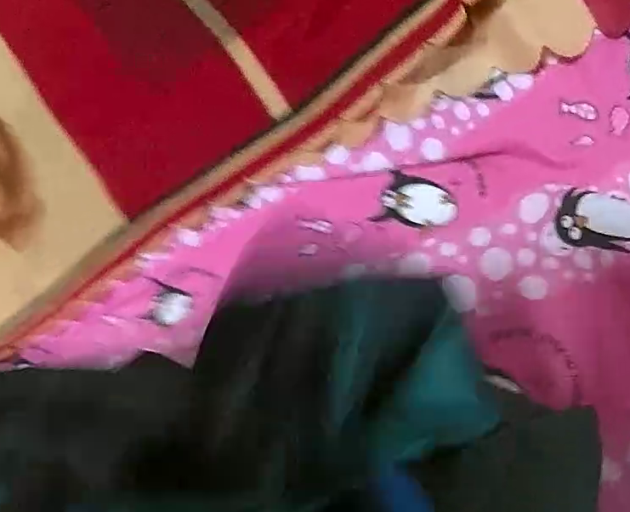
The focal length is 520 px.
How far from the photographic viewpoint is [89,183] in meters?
0.359

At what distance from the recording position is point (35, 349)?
1.433 ft

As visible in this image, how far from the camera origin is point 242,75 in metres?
0.313

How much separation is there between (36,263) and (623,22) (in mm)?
461

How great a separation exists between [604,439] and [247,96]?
0.883 ft

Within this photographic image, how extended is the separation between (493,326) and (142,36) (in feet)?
0.898

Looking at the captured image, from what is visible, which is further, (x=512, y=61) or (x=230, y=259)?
(x=230, y=259)

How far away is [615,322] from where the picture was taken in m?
0.189

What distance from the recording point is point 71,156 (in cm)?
35.3

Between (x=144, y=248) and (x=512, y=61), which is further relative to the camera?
(x=144, y=248)

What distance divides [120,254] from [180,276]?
2.02 inches

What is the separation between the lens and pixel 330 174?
1.086 ft

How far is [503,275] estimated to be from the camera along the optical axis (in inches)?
9.44

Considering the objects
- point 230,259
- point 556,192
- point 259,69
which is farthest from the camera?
point 230,259

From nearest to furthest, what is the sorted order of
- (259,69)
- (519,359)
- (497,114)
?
1. (519,359)
2. (497,114)
3. (259,69)

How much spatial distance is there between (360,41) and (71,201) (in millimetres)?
240

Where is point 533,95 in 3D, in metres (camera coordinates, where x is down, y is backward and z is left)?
(-0.093, -0.271, -0.126)

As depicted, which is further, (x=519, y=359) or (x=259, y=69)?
(x=259, y=69)

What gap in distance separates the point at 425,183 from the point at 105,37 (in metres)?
0.230

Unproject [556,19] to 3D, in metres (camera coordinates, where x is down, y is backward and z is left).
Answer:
(-0.134, -0.251, -0.139)

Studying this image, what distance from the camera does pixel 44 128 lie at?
1.146 ft

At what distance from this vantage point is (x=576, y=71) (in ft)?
0.848

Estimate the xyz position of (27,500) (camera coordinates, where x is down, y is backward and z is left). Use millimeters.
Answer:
(42, -74, 50)
